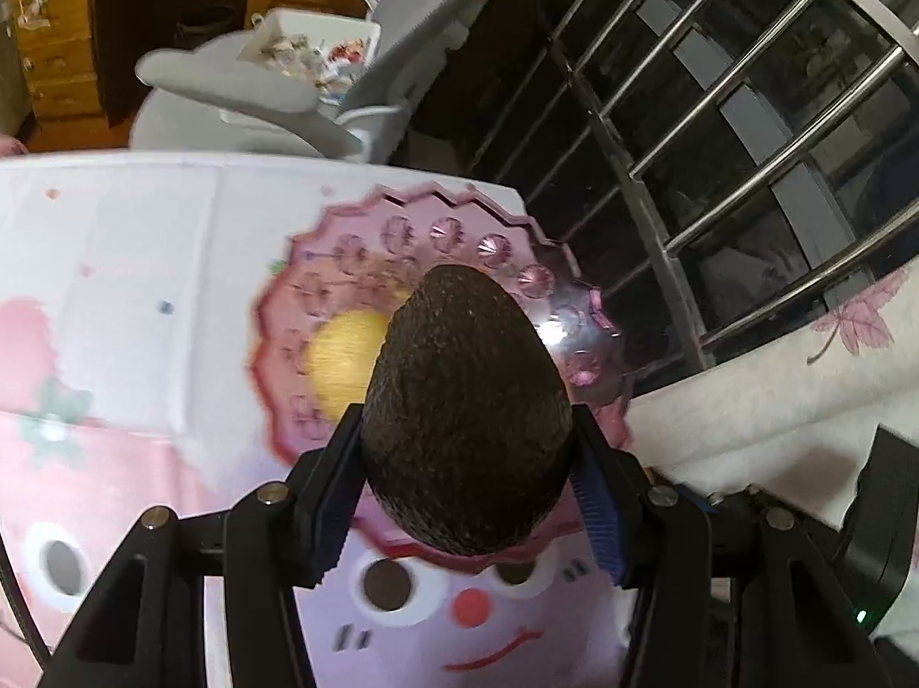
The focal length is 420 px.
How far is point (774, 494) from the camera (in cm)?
17.5
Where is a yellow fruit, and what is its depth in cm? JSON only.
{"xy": [346, 361], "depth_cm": 22.0}
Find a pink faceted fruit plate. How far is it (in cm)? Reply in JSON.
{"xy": [465, 239], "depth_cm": 34.4}
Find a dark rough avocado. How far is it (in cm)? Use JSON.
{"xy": [465, 412], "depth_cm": 8.4}
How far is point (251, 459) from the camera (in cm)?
24.5
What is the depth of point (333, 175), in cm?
37.7
